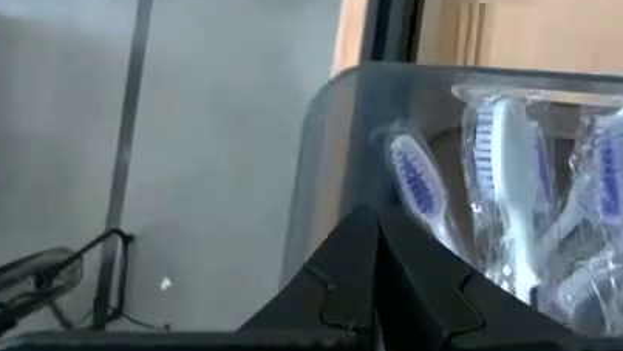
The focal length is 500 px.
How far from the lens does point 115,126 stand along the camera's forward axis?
68.41 inches

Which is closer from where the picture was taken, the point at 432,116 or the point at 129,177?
the point at 432,116

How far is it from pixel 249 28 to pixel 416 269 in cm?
143.7

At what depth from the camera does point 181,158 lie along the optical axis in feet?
5.113

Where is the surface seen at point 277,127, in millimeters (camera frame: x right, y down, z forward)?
(-91, -132, 1365)

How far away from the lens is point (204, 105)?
1515 millimetres

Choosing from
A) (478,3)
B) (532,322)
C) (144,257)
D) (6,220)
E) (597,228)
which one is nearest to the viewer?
(532,322)

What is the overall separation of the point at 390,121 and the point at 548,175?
0.048m

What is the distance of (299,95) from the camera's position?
133.1 cm

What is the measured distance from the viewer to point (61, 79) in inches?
76.02

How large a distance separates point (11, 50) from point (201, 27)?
1.117 m

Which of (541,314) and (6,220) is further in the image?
(6,220)

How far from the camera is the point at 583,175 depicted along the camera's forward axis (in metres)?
0.130

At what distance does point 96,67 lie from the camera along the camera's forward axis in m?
1.814

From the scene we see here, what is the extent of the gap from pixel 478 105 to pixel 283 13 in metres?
1.306

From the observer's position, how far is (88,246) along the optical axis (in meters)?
1.549

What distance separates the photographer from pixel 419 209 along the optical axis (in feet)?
0.520

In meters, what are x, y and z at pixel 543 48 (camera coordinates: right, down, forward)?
(0.094, -0.052, 0.197)

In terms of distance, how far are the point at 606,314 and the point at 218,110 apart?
1416mm

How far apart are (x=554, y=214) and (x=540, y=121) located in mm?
26

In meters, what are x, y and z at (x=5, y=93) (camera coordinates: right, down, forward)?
(-1.301, -0.351, 2.149)

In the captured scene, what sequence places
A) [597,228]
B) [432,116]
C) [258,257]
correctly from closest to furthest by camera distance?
[597,228] < [432,116] < [258,257]

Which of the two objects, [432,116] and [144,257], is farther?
[144,257]
